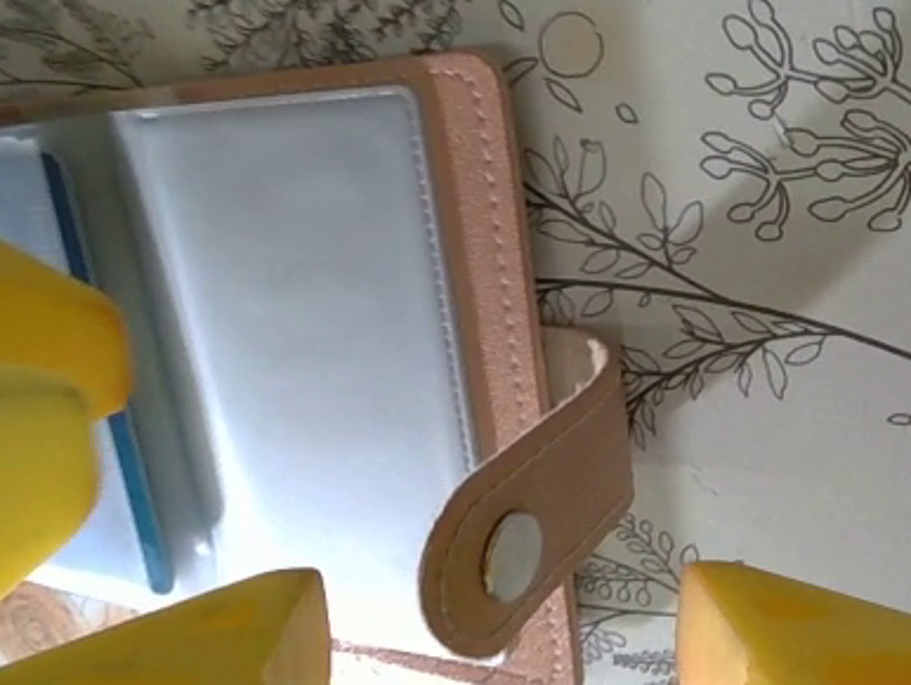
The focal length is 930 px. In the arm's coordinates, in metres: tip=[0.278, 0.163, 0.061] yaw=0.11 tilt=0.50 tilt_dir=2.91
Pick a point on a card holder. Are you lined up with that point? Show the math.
Card holder: at (357, 407)
Going straight down, the gripper lands at: (539, 565)
Error right in the picture ≈ -0.046 m
Error up in the picture ≈ -0.003 m
Picture right, in the arm's axes = (cos(yaw), sin(yaw)) = (cos(0.11), sin(0.11)) = (0.994, 0.110)
Picture up, in the arm's axes = (-sin(yaw), cos(yaw)) = (-0.110, 0.994)
Move = error right · picture right + error up · picture up = -0.046 · (0.994, 0.110) + (-0.003) · (-0.110, 0.994) = (-0.045, -0.008) m
Goal = tip + move = (0.278, 0.163) + (-0.045, -0.008) = (0.233, 0.155) m
Length of the move = √((-0.045)² + (-0.008)²) = 0.046 m
Lined up (within 0.02 m)? 0.046 ≥ 0.02, so no
